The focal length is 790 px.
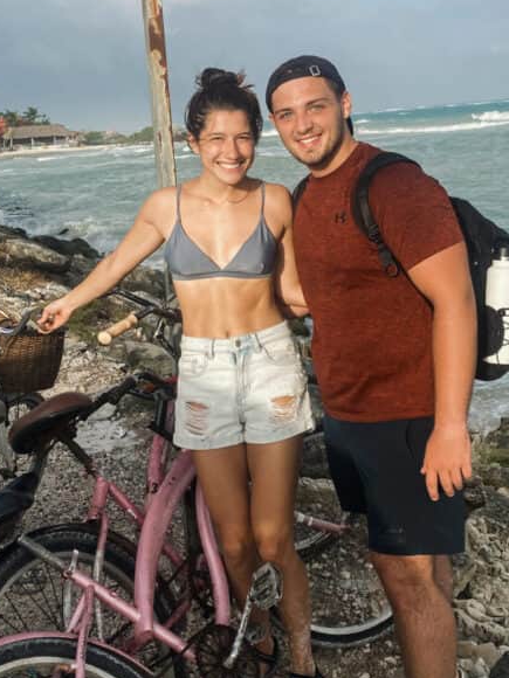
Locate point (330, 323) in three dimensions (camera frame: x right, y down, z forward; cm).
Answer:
(24, -5, 245)

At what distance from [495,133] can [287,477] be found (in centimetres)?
5119

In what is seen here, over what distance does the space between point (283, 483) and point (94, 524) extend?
24.2 inches

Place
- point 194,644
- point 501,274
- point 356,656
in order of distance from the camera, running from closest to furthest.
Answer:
point 501,274, point 194,644, point 356,656

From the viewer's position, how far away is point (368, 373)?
2411 mm

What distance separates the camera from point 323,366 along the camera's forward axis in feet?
8.23

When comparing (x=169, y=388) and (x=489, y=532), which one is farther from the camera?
(x=489, y=532)

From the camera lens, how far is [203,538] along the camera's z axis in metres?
2.78

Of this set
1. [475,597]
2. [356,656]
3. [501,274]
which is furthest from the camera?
[475,597]

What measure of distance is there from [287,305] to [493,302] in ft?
2.45

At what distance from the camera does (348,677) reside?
10.5ft

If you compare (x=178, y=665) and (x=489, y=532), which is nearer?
(x=178, y=665)

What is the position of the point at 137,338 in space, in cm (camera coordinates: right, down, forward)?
(-117, -2, 807)

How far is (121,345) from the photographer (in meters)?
7.90

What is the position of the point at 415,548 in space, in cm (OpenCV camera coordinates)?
(48, 62, 241)

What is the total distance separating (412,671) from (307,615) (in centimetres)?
50

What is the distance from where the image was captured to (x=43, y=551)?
2366 millimetres

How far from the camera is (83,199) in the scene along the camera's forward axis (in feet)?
103

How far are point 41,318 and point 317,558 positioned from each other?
1832 mm

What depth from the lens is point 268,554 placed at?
8.99 ft

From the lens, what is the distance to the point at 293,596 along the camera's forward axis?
2.86 metres

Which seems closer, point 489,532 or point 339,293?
point 339,293

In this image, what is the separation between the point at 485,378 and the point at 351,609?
5.37 ft
